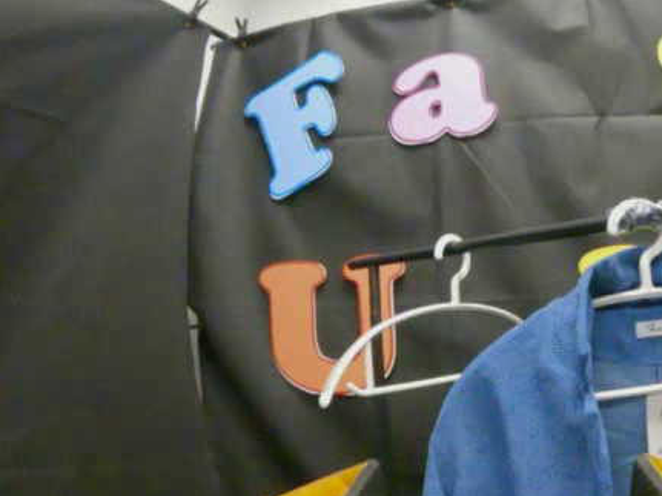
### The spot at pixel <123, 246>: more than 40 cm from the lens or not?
Yes

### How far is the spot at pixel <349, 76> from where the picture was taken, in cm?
102.9

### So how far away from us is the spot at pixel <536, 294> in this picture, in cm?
79.2

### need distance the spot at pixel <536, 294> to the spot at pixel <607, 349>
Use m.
0.463

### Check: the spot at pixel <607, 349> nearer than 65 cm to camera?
Yes

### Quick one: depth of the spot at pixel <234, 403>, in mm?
1006

